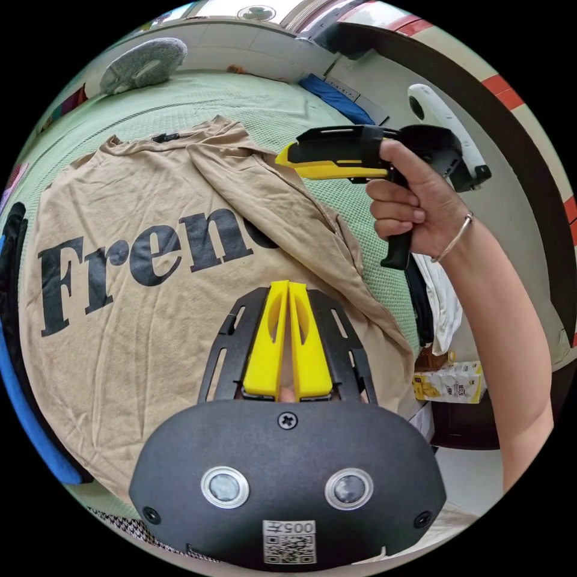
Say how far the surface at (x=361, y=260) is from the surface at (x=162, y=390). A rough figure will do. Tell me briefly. 28 centimetres or so.
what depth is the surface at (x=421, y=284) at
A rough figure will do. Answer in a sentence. The camera is 28 centimetres from the surface at (x=421, y=284).
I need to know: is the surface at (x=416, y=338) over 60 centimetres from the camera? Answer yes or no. no
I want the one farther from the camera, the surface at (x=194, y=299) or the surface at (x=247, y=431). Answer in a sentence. The surface at (x=194, y=299) is the more distant one.
